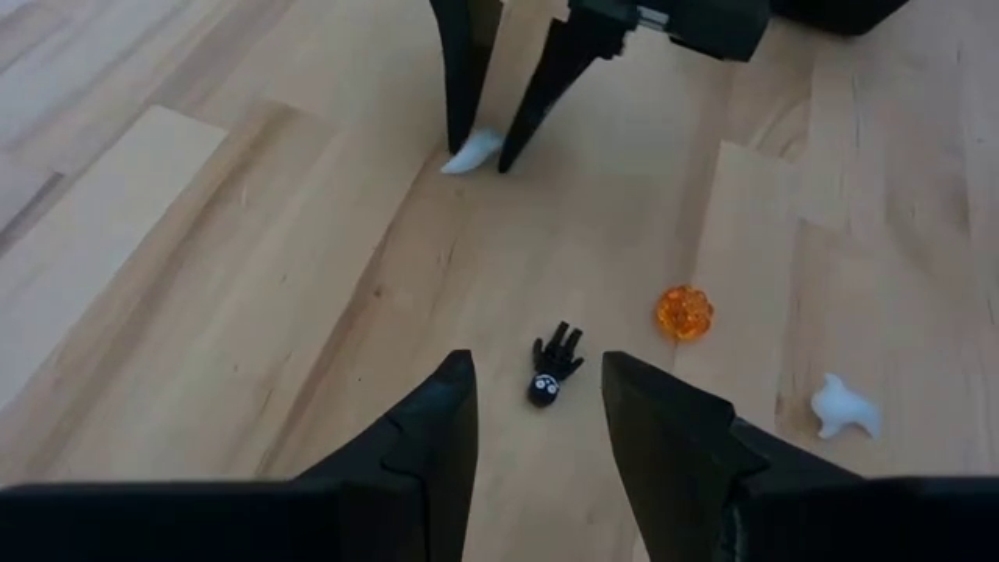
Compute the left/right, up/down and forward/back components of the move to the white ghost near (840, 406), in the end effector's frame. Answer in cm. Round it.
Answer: 13 centimetres right; 6 centimetres down; 8 centimetres forward
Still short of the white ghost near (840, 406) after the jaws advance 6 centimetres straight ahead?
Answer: yes
